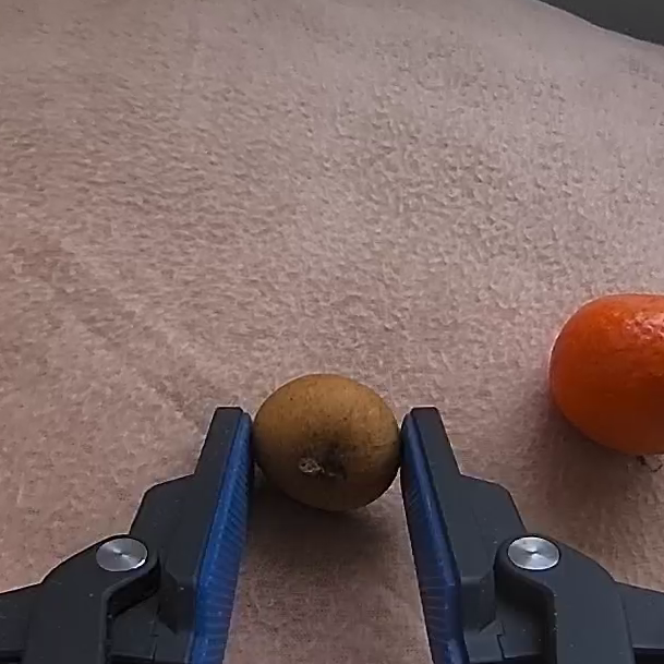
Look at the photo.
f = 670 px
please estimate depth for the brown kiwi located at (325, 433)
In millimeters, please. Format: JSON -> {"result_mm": 110}
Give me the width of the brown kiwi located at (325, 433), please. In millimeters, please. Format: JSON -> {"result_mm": 26}
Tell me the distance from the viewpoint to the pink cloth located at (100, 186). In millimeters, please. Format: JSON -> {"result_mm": 160}
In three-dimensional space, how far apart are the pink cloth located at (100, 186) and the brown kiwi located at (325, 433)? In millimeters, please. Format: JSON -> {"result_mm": 89}
